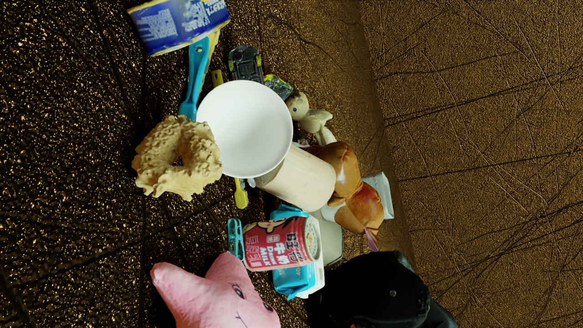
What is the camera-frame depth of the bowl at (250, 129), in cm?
52.7
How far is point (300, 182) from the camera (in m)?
0.602
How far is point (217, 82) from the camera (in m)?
0.559
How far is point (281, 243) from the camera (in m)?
0.529
